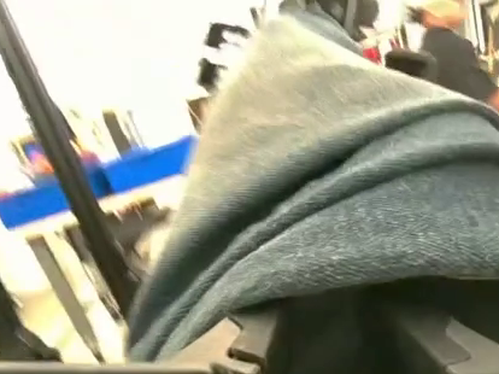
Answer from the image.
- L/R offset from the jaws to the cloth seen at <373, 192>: 0.007 m right
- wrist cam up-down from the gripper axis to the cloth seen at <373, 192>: 0.032 m up
